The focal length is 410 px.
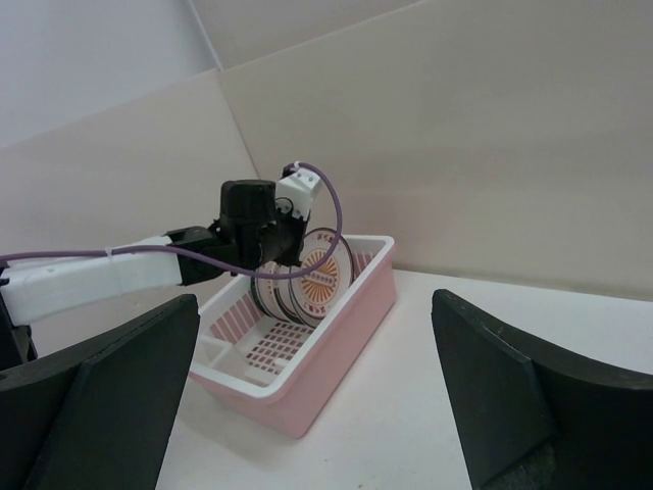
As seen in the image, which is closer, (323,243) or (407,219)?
(323,243)

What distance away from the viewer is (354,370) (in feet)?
2.456

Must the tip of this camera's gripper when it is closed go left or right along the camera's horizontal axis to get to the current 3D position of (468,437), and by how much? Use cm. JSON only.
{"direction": "right", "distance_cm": 4.4}

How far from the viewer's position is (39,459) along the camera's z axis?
0.068 metres

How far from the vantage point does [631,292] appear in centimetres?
68.8

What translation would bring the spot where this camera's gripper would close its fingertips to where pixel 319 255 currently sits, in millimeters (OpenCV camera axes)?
(-11, -4, 644)

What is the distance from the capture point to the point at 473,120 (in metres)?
0.686

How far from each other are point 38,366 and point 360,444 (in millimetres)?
606

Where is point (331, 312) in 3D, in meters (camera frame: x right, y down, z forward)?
(0.005, 0.107, 0.667)

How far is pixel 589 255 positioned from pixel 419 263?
0.347 meters

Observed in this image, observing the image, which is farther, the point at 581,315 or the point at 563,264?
the point at 563,264

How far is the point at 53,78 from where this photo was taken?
761 mm

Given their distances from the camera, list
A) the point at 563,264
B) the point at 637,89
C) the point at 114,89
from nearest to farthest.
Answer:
the point at 637,89
the point at 563,264
the point at 114,89

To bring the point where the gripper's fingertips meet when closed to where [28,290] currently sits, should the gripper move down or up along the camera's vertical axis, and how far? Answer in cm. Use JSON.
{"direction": "down", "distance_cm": 2.5}

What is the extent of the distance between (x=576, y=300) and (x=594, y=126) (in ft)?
1.012

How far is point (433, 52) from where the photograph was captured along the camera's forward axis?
662 mm

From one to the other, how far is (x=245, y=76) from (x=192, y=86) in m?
0.128

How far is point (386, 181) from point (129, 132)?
0.554 metres

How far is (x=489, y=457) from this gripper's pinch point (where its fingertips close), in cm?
7.6

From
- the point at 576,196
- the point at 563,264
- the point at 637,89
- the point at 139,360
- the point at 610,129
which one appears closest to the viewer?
the point at 139,360

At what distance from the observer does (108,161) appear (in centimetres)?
81.8

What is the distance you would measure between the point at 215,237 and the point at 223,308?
1.176ft

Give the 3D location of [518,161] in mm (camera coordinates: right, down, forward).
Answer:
(323, -146, 680)

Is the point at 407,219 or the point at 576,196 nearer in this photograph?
the point at 576,196

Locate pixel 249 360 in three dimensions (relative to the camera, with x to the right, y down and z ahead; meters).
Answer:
(-0.164, 0.235, 0.839)

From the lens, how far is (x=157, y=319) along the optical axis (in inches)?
4.51

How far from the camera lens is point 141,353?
10.4 cm
